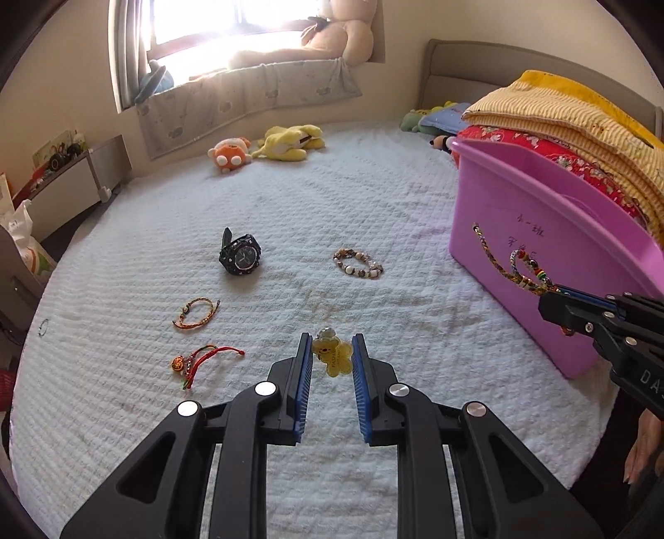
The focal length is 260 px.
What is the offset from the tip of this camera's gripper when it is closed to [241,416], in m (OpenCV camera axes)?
(-0.027, 0.007, -0.065)

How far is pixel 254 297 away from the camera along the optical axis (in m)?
0.345

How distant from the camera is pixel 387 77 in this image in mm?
1161

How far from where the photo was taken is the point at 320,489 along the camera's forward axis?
168 mm

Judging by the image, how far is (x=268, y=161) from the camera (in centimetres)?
78.8

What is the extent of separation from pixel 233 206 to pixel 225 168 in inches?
12.42

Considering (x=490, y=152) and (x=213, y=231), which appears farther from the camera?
(x=213, y=231)

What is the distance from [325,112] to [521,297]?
1340mm

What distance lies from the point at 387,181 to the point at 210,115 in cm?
94.3

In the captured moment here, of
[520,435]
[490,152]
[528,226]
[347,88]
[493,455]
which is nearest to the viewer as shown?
[493,455]

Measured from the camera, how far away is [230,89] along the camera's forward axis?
0.895 m

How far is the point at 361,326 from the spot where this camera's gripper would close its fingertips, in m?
0.178

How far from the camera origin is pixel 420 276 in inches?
14.24

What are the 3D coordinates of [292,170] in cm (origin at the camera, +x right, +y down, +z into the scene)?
(-11.8, -31.8, 70.3)

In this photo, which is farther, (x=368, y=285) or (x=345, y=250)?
(x=345, y=250)

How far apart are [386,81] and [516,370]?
5.252ft

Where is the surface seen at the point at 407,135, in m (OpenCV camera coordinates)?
(0.355, -0.675, 1.037)

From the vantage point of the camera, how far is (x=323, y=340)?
117mm

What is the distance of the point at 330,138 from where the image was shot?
99.4cm

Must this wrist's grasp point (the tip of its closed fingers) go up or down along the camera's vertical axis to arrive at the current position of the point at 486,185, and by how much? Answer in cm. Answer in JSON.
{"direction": "up", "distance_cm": 15.0}

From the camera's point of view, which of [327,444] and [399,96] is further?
[399,96]

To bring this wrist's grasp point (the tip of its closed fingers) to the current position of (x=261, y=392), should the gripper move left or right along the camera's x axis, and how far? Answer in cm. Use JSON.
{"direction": "left", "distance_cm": 2.4}

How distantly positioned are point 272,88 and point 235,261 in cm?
111.1

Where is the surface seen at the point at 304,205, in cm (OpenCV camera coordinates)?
(-6.0, -15.6, 53.3)

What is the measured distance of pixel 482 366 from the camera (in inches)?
9.73

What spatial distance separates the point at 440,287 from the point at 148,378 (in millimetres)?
416

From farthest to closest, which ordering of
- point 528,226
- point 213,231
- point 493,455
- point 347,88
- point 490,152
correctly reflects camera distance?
1. point 347,88
2. point 213,231
3. point 490,152
4. point 528,226
5. point 493,455
